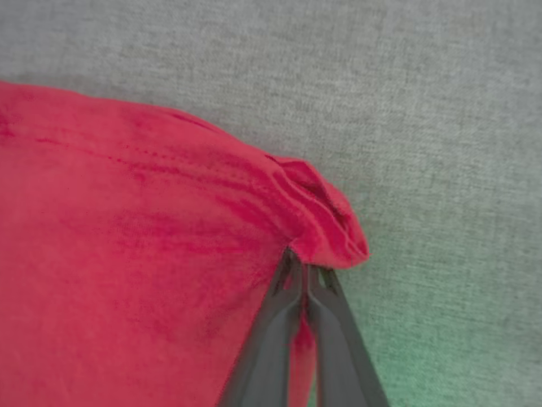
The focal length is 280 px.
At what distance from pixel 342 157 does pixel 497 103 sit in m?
0.059

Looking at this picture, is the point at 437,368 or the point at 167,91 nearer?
the point at 437,368

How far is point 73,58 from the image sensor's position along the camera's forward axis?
4.85 inches

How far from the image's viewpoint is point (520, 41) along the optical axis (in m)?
0.091

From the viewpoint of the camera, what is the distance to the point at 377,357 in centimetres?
9.8

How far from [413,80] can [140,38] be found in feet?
0.359

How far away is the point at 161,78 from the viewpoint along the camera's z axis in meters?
0.116

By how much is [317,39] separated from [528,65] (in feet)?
0.255

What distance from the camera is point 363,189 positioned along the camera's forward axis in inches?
3.95

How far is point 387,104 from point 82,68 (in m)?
0.125

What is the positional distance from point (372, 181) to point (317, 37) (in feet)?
0.193

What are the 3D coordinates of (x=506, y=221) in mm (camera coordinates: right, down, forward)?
(82, 6, 90)

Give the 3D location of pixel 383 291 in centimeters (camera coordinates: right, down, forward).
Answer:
(4.1, 3.2, 9.8)

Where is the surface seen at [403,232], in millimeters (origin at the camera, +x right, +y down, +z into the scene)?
(48, 10, 97)

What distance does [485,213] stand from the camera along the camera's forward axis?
93mm

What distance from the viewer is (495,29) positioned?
3.67 inches

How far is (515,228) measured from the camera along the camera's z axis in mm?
89

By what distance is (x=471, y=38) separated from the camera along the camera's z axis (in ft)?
0.311

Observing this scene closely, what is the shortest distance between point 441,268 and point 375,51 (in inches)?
3.28
